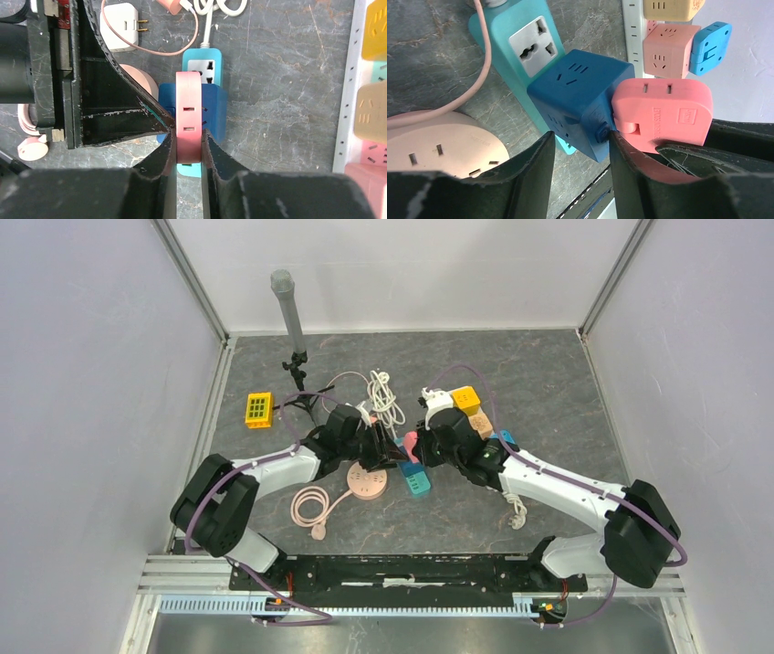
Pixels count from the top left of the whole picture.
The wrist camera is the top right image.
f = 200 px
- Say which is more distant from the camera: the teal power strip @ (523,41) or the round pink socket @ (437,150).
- The teal power strip.
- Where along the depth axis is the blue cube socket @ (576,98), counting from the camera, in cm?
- Roughly 12.5 centimetres.
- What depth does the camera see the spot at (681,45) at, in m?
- Roughly 0.252 metres.
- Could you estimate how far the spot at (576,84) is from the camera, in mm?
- Roughly 134 millimetres.
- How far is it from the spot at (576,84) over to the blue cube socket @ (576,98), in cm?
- Roughly 1.3 centimetres.
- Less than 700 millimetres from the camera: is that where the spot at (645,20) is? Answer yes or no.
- Yes.
